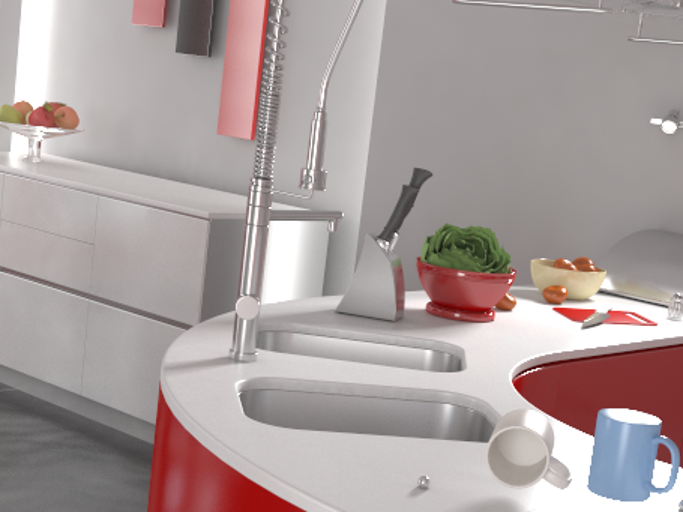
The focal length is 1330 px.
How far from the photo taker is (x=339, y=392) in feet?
7.22

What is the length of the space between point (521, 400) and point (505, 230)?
6.88ft

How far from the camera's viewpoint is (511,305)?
316 cm

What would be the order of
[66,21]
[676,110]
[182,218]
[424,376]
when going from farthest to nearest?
[66,21] > [182,218] > [676,110] > [424,376]

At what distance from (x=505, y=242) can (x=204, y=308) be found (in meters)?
1.07

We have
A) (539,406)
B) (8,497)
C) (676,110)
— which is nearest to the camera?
(539,406)

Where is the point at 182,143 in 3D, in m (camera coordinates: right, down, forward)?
(-0.67, -0.47, 5.65)

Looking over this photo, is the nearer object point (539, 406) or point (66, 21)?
point (539, 406)

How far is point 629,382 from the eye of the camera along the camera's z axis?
9.70 ft

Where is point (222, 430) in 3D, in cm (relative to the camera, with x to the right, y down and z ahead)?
(-16, 24, 183)

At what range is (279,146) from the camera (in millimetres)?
5262

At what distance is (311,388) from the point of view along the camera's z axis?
219cm

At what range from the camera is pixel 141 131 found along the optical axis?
5826 millimetres

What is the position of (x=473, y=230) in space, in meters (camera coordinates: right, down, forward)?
(0.30, -0.06, 3.03)

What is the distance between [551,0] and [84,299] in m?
2.42

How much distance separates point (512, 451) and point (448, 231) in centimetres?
133

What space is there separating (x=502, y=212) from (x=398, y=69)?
66 centimetres

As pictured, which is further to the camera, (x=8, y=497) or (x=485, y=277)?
(x=8, y=497)

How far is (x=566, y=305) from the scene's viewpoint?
3369 mm

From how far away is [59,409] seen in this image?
5.16m

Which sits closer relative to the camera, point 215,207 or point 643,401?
point 643,401

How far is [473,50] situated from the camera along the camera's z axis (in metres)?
4.36

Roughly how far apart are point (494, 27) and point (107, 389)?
1929mm
